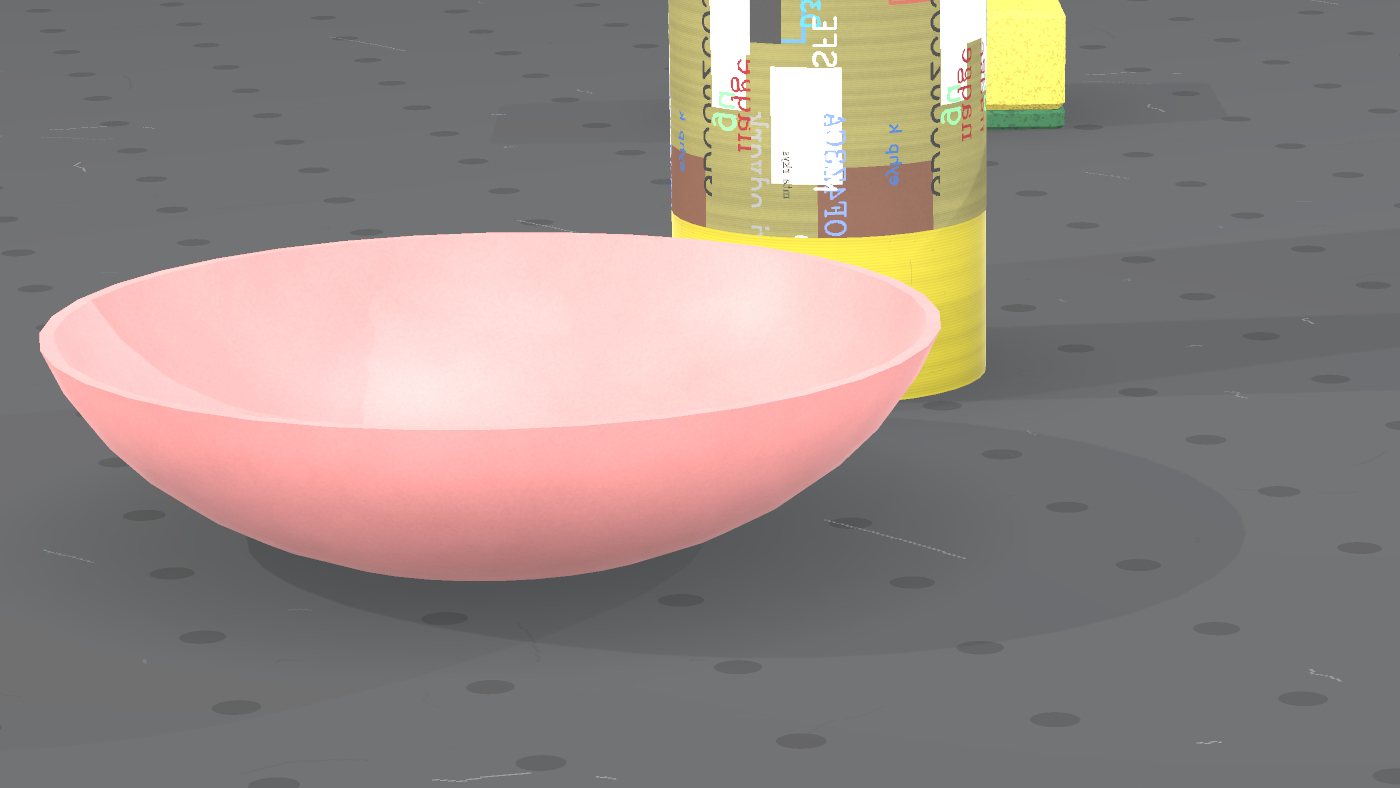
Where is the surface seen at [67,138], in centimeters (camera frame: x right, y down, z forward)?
(-19.6, -7.9, 147.2)

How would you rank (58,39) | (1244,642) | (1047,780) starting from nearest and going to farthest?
1. (1047,780)
2. (1244,642)
3. (58,39)

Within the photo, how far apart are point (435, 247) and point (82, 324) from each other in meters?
0.102

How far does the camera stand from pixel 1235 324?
1.196m

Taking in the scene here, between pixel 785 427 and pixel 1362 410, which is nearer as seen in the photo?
pixel 785 427

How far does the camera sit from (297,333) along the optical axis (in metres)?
1.072

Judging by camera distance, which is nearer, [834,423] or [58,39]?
[834,423]

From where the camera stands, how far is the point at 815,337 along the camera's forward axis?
41.39 inches

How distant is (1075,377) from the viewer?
114.2cm

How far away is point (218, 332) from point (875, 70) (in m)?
0.166

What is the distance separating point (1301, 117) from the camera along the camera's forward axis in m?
1.480

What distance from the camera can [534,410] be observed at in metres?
1.071

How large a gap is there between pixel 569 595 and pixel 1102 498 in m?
0.135

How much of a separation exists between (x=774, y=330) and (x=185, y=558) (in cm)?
15.1

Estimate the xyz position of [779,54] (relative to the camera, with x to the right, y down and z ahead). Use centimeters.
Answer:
(1.8, -7.9, 110.0)

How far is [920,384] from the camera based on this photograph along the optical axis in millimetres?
1123

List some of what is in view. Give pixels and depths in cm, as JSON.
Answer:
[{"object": "bowl", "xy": [491, 367], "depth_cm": 108.0}]

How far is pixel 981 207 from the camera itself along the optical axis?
1134mm
